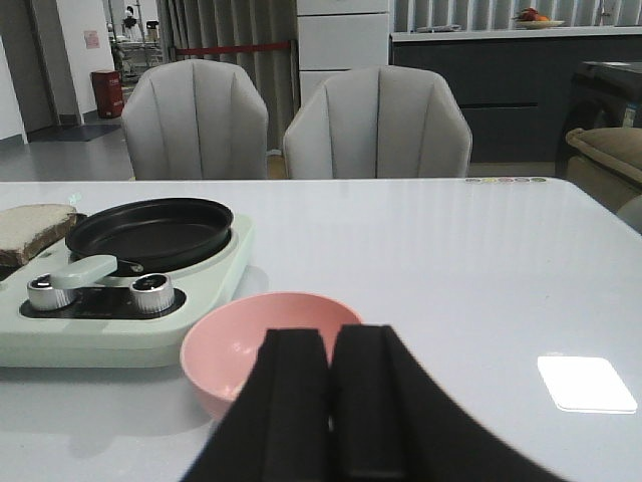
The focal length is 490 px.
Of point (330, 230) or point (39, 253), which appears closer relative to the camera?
point (39, 253)

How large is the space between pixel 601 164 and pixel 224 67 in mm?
1248

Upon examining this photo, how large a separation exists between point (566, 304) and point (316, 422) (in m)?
0.478

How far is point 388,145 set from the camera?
132.4 cm

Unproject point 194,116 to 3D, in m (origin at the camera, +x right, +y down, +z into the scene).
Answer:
(-0.461, -0.399, 1.735)

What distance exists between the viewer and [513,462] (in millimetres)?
67

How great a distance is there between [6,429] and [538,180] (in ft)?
2.655

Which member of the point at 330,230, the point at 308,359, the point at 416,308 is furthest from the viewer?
the point at 330,230

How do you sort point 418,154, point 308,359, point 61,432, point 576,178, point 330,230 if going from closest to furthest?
point 308,359 < point 61,432 < point 330,230 < point 418,154 < point 576,178

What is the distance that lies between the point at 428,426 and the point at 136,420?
13.69 inches

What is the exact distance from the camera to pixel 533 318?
471 millimetres

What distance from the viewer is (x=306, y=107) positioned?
4.236 ft

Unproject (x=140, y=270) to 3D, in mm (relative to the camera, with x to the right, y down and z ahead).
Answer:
(-166, 36, 446)

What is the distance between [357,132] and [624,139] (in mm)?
772

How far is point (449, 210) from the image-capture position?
0.738 metres

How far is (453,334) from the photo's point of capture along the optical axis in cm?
45.1

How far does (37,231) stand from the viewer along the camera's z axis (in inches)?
20.19

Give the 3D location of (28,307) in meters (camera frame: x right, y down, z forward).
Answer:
(-0.240, 0.062, 0.401)

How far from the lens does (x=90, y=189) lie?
0.892m

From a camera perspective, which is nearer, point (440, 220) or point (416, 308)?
point (416, 308)

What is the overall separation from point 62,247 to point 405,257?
38.0 cm

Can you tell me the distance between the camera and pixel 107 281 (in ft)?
1.433
